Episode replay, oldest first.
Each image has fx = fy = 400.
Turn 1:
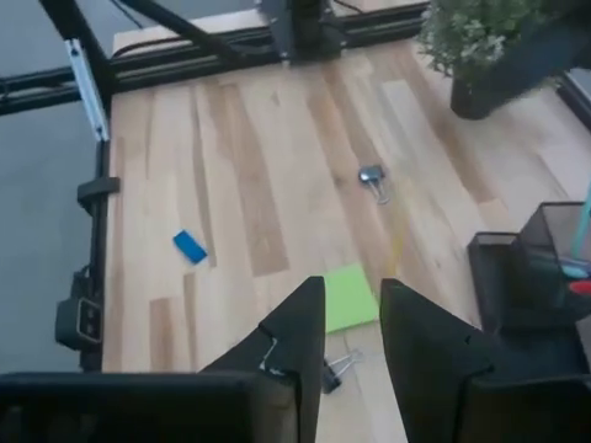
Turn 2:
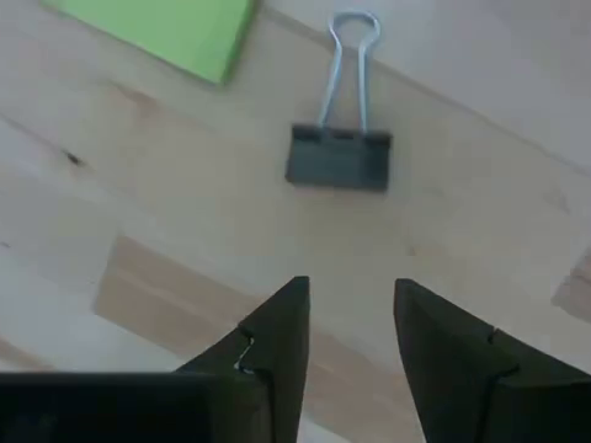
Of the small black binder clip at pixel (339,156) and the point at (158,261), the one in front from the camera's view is the small black binder clip at pixel (339,156).
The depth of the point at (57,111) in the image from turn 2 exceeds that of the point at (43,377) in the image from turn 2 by 11.1 centimeters.
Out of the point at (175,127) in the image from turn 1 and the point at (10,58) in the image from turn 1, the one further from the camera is the point at (10,58) in the image from turn 1.
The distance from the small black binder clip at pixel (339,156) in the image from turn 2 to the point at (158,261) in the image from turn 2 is 8.0 centimeters.
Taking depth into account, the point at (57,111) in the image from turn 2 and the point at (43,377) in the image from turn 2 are 13.9 centimeters apart.
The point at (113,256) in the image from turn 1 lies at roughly 53.5 centimeters from the camera.
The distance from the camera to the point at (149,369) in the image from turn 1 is 45.4 centimeters.
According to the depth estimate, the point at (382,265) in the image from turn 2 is 14.3 centimeters from the camera.
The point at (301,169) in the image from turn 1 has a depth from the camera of 59.0 centimeters.
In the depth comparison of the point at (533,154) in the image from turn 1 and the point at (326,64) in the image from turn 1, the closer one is the point at (533,154) in the image from turn 1.
